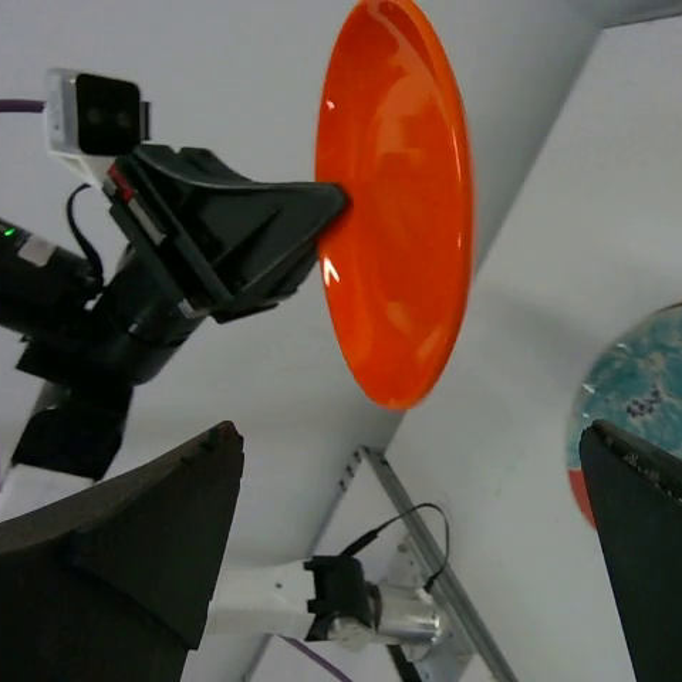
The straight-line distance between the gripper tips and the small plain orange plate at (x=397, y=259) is four inches.
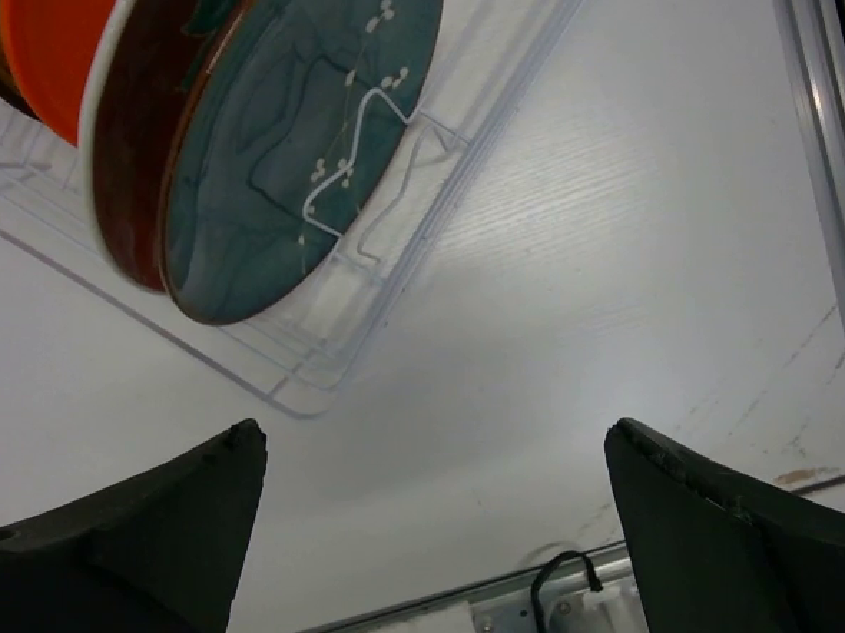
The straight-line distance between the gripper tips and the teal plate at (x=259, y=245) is eight inches.
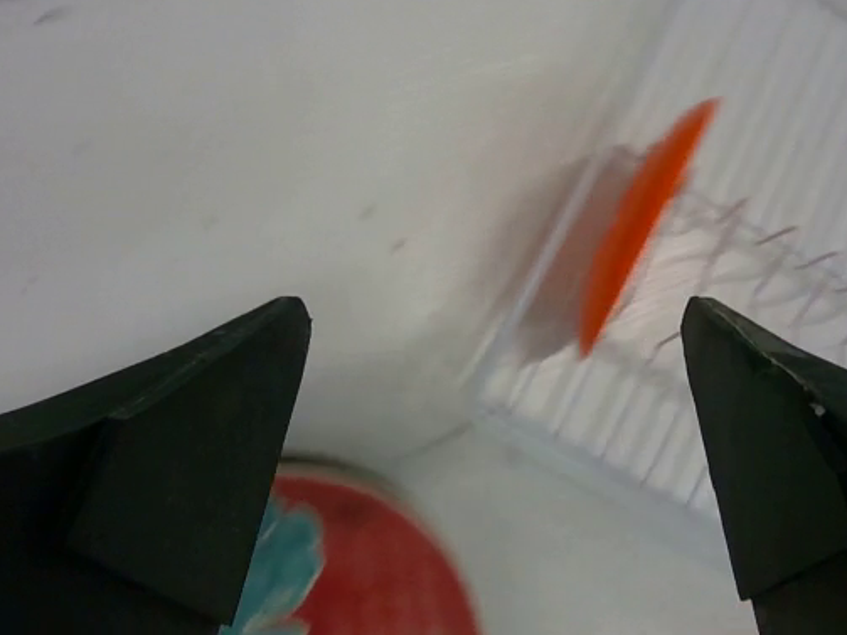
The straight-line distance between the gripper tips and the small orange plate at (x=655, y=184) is six inches.
